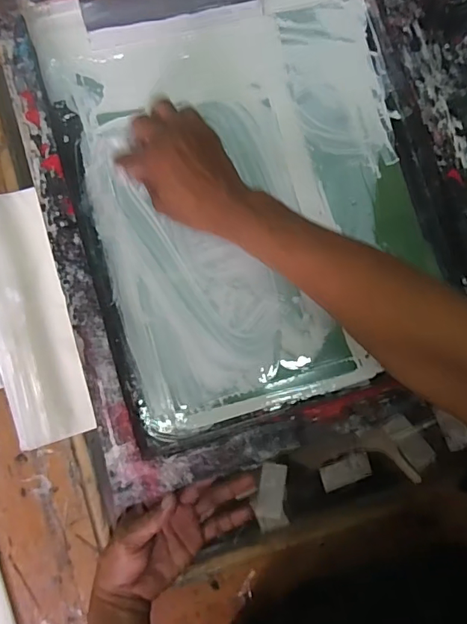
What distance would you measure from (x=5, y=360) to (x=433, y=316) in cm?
38.7

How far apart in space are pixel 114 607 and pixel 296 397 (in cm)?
25.1

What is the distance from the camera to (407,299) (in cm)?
34.3

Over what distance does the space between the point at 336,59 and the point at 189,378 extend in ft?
1.184

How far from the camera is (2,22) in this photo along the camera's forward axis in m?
0.438

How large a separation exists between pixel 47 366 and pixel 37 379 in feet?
0.049

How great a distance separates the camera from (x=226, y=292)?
48.1 centimetres

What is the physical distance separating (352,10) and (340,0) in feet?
0.055

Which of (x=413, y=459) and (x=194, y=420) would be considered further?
(x=413, y=459)

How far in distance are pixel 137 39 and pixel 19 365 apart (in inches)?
13.68

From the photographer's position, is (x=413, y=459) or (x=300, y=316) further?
(x=413, y=459)

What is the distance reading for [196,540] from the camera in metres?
0.492

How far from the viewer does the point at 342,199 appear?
48.3 cm

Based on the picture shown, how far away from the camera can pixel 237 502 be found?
506mm

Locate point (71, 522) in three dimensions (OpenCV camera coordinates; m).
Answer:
(-0.163, 0.210, 0.503)

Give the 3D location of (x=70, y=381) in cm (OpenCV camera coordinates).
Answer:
(-16.6, 7.0, 49.6)

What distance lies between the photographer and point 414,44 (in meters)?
0.463

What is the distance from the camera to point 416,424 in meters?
0.534

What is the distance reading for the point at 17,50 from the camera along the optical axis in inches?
17.29

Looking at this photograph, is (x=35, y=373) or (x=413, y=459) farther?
(x=413, y=459)

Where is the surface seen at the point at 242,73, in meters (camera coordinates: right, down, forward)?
(0.010, -0.246, 0.479)
